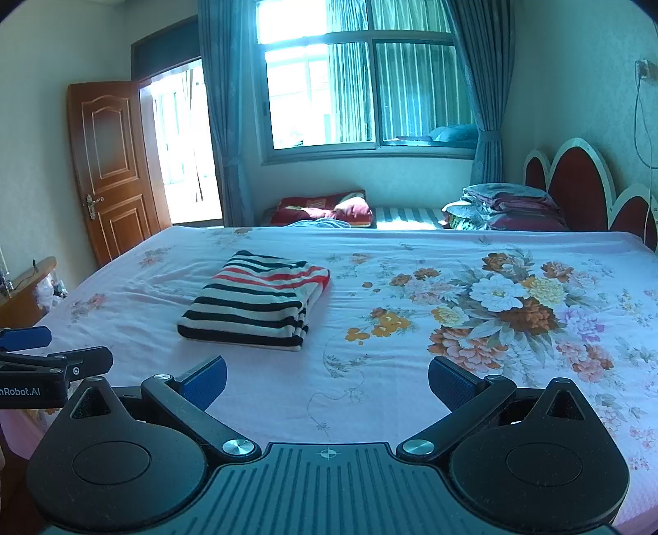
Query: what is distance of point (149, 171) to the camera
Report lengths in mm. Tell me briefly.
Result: Relative to the camera, point (149, 171) sits at a depth of 2310 mm.
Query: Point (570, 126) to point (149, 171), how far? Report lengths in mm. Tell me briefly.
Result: Straight-line distance, point (570, 126) to point (149, 171): 3260 mm.
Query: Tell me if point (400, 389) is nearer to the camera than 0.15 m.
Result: Nope
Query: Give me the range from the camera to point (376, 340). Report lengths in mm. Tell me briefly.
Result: Point (376, 340) is at a depth of 467 mm.
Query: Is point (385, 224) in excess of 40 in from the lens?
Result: Yep
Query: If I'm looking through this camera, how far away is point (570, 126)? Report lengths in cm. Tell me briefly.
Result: The distance from the camera to point (570, 126) is 122.0 cm.
